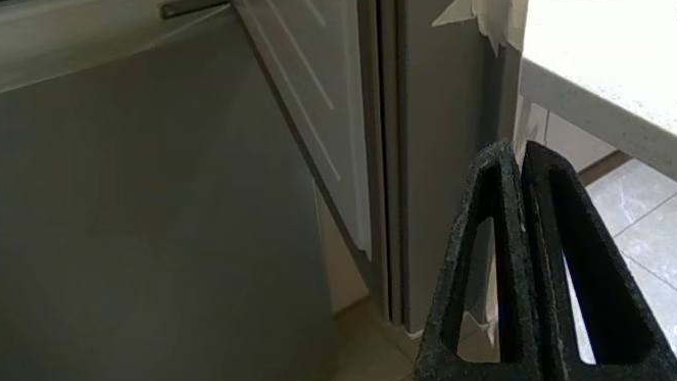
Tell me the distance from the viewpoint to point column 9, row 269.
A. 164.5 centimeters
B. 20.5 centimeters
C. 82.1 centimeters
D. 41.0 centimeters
C.
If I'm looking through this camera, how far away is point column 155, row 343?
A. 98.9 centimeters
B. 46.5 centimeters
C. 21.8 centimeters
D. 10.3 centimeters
A.
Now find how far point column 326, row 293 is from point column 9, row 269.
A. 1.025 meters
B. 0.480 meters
B.
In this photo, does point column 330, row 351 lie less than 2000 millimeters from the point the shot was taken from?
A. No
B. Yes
B.
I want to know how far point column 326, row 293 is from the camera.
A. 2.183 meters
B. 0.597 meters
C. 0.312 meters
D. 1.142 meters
D.
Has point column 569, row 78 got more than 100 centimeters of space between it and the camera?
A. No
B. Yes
A.
